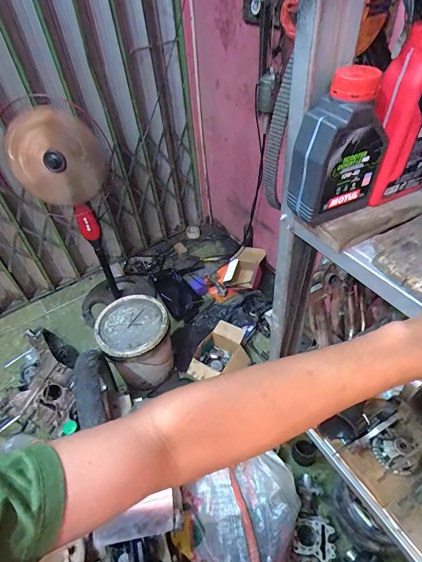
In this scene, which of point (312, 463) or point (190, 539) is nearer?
point (190, 539)

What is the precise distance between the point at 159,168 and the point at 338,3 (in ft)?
5.051

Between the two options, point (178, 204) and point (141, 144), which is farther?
point (178, 204)

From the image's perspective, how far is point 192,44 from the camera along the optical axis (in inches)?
57.08

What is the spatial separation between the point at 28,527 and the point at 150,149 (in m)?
1.721

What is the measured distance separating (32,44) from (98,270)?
1.234 m

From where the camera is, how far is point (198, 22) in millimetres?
1391

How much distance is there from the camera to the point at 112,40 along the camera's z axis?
131.5 cm

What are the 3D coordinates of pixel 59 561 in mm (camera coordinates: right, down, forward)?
(-479, 885, 1060)

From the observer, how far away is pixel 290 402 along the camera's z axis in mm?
297

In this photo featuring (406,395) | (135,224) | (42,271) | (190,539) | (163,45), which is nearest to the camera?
(406,395)

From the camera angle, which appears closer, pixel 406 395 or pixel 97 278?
pixel 406 395

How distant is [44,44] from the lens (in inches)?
42.63

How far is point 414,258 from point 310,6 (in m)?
0.325

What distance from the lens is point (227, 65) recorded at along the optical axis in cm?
137.7

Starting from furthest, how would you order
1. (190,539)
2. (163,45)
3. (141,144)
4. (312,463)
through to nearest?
(141,144) → (163,45) → (312,463) → (190,539)

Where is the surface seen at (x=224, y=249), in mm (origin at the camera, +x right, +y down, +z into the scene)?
(88, -199, 2129)

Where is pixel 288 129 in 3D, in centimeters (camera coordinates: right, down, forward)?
(10.7, -21.0, 46.6)

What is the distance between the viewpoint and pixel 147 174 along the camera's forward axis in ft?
6.020

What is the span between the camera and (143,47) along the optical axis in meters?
1.444

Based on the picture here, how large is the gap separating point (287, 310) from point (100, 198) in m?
1.065

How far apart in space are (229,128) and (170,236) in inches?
32.17

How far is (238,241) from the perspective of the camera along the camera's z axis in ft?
6.919
